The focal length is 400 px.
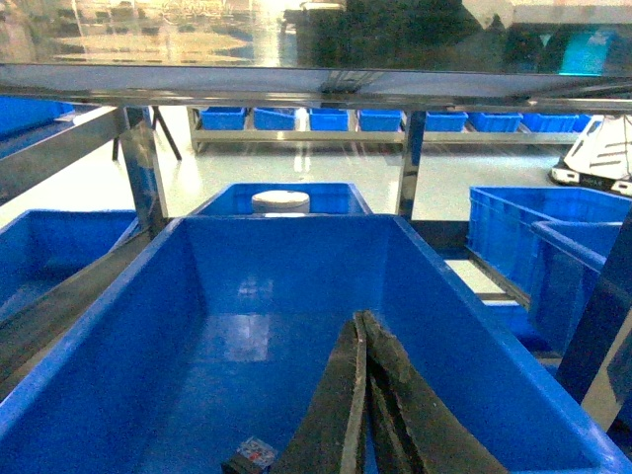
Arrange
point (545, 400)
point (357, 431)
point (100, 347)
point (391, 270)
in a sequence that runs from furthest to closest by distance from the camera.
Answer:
point (391, 270) > point (100, 347) > point (545, 400) > point (357, 431)

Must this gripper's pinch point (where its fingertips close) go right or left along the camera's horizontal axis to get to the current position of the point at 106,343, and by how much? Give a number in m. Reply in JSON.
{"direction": "left", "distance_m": 0.196}

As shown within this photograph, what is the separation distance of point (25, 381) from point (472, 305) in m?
0.347

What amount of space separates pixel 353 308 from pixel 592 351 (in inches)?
15.32

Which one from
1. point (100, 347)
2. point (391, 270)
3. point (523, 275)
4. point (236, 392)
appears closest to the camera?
point (100, 347)

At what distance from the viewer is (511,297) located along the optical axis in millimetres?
870

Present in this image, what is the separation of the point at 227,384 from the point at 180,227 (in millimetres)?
236

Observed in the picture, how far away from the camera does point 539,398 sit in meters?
0.258

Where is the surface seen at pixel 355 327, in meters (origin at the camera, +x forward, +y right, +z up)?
(0.091, 0.007, -0.019)

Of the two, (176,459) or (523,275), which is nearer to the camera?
(176,459)

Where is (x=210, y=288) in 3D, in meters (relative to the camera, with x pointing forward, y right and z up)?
(0.656, -0.187, -0.070)

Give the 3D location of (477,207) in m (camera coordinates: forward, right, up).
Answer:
(1.037, 0.399, 0.101)

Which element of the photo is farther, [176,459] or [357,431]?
[176,459]

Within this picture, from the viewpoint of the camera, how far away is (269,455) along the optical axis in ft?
1.226

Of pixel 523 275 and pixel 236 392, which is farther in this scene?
pixel 523 275

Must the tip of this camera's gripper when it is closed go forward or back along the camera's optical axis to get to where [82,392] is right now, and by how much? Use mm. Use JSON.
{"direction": "forward", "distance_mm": 199}

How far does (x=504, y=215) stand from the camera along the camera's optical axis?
0.883 m

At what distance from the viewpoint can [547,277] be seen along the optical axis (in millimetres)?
616

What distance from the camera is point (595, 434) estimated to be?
0.735ft

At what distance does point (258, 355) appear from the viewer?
570mm

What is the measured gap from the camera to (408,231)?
0.569 meters

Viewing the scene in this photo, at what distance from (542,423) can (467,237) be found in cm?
89.0

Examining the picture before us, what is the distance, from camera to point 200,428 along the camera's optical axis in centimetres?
44.4

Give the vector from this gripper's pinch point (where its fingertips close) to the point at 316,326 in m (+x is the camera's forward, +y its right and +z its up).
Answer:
(0.543, -0.022, -0.107)

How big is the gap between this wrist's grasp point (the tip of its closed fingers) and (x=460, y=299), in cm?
30.3

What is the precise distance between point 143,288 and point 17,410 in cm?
20.6

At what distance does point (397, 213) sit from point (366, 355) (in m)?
0.994
